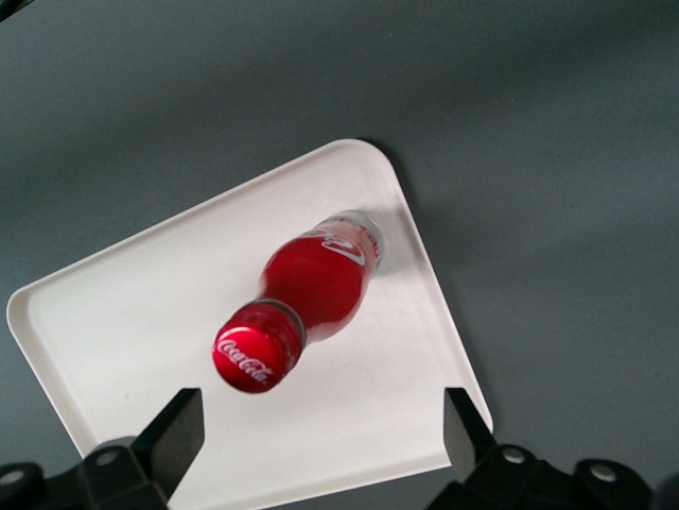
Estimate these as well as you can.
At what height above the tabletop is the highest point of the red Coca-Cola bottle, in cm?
about 18 centimeters

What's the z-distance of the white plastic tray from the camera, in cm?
about 36 centimeters

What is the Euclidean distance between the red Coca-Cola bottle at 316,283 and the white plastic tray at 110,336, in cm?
about 27 centimeters

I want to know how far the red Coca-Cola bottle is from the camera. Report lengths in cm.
about 18 centimeters

